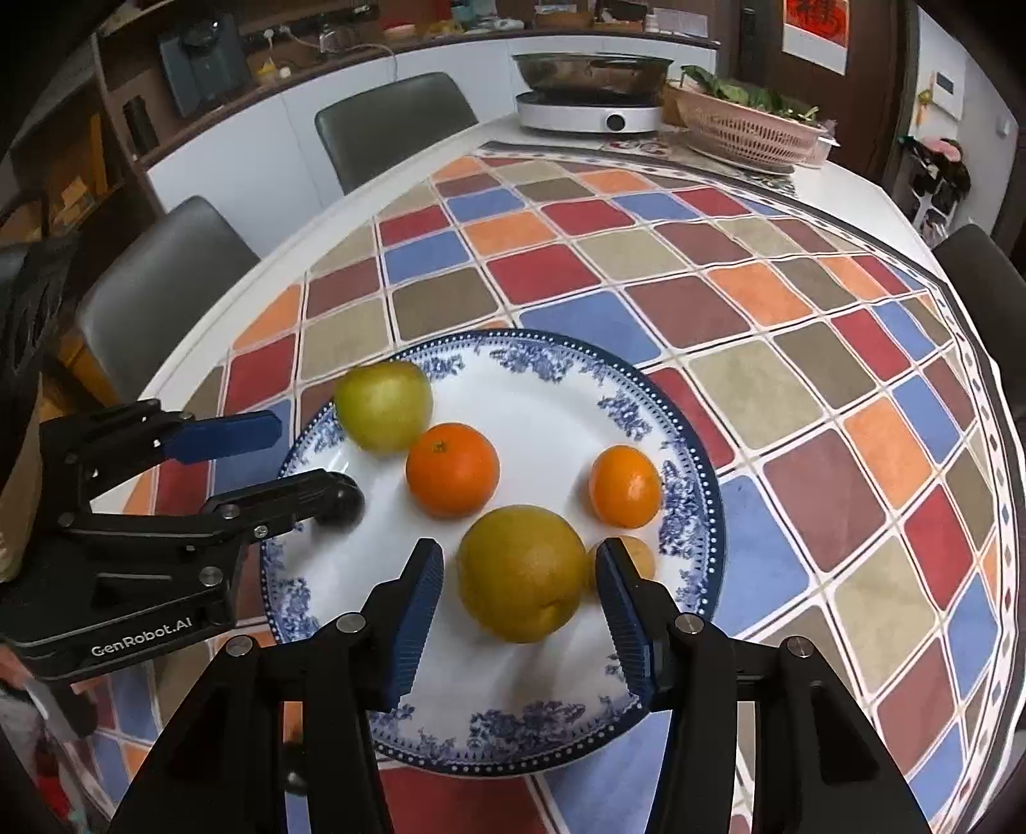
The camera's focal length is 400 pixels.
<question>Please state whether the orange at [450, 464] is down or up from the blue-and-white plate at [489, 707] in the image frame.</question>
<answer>up</answer>
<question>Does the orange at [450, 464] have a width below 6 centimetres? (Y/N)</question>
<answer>Y</answer>
